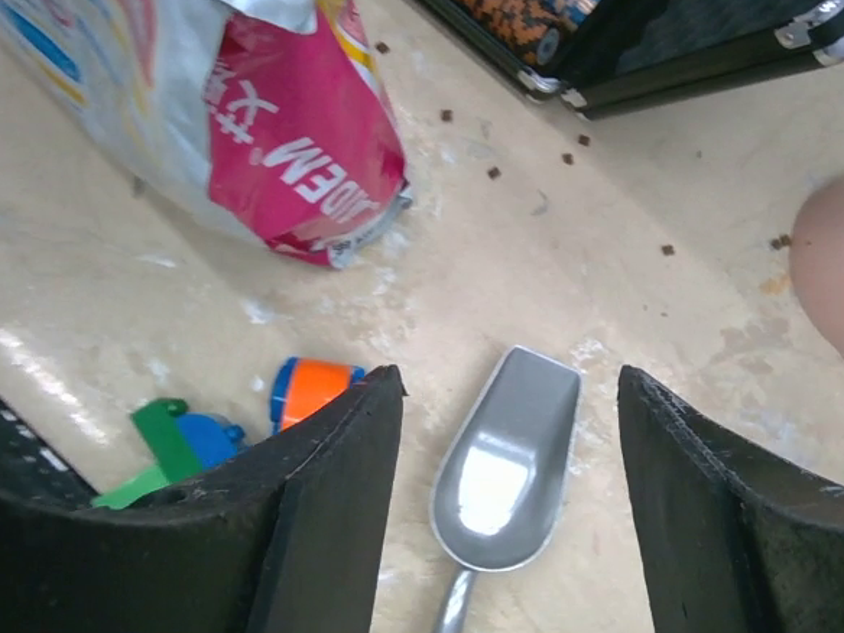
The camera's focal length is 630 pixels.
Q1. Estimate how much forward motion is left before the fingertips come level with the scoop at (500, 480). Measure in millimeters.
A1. 124 millimeters

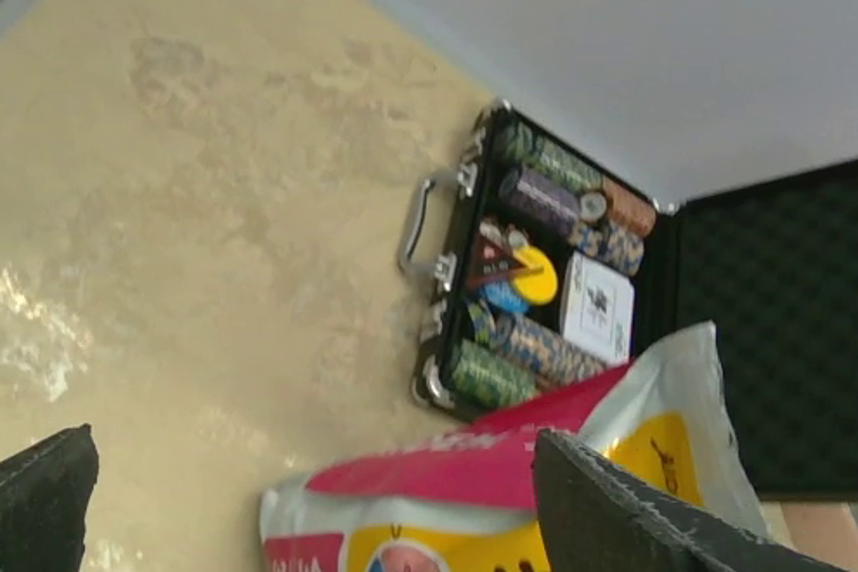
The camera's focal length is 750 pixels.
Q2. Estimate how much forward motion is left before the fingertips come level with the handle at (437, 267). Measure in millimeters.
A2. 331 millimeters

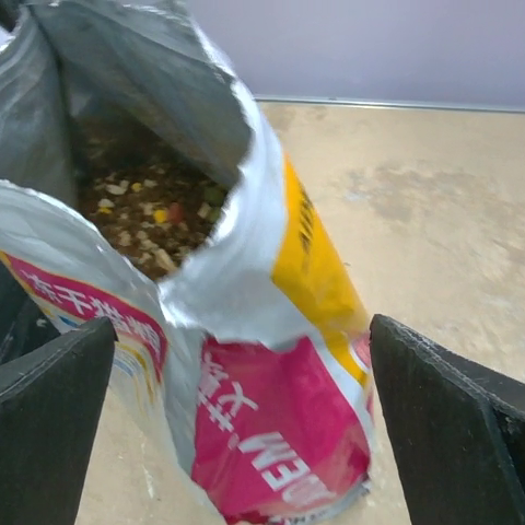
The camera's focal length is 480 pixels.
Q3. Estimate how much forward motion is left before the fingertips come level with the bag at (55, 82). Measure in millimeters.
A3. 143 millimeters

